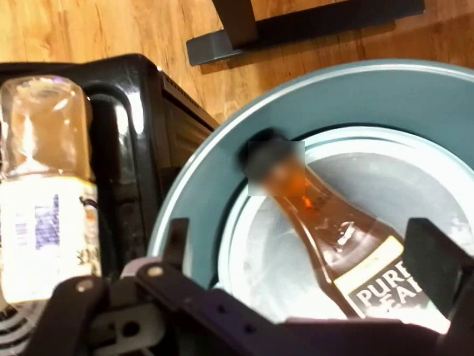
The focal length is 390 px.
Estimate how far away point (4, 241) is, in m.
0.280
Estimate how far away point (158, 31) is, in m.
1.249
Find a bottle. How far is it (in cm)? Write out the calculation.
Pixel: (354, 244)
Opposite edges: (310, 259), (374, 216)
Size in the image = √((374 − 310)² + (259 − 216)²) = 77 px
Real size ≈ 5.1 cm
Distance = focal length × real size ÷ size in the image = 390 × 5.1 ÷ 77 = 25.8 cm
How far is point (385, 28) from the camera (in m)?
1.141
